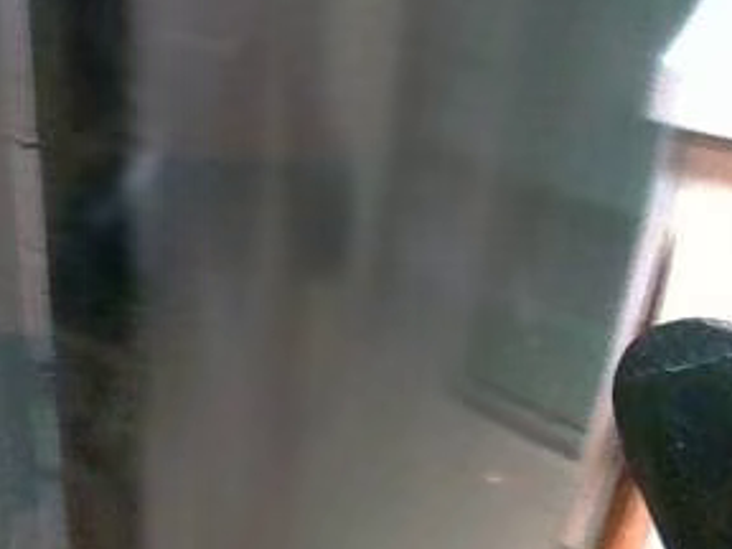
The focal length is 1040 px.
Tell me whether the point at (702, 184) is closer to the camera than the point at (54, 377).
no
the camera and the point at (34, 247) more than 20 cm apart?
no
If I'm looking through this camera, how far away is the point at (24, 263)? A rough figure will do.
11 cm
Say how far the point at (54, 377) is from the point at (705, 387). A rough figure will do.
7 cm
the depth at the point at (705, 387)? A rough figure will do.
9 cm
